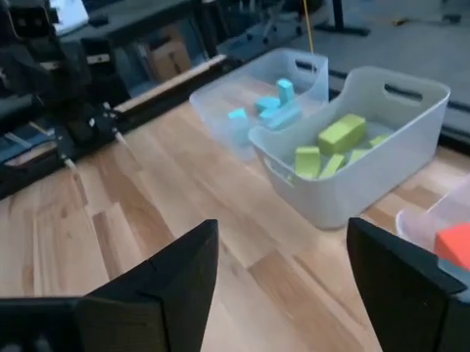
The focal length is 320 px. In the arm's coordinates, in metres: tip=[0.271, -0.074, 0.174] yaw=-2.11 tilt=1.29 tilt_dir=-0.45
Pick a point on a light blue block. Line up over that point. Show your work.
Light blue block: at (284, 84)
Spot straight below the gripper: below the image
Error right in the image ≈ 0.000 m
Error up in the image ≈ 0.400 m
Image right, in the arm's axes = (cos(yaw), sin(yaw)) = (cos(-2.11), sin(-2.11)) = (-0.513, -0.858)
Image up, in the arm's axes = (-sin(yaw), cos(yaw)) = (0.858, -0.513)
Move = error right × image right + error up × image up = 0.000 × (-0.513, -0.858) + 0.400 × (0.858, -0.513) = (0.343, -0.205) m
Target = tip + move = (0.271, -0.074) + (0.343, -0.205) = (0.614, -0.279) m
Length of the move = √(0.343² + (-0.205)²) = 0.400 m
Already lined up (within 0.02 m)? 0.400 ≥ 0.02, so no
